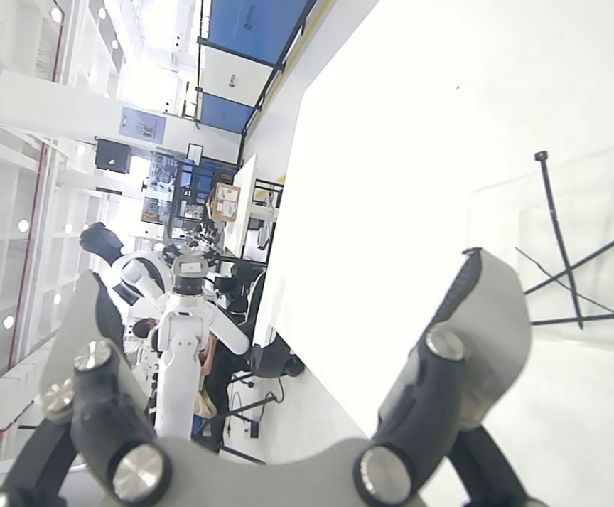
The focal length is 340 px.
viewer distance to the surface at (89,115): 4.12 meters
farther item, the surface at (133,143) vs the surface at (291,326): The surface at (133,143)
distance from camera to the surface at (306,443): 2.06 meters
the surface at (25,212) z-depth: 4.71 meters
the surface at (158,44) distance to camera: 5.07 meters
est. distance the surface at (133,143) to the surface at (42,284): 2.91 meters
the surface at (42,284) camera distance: 4.86 meters
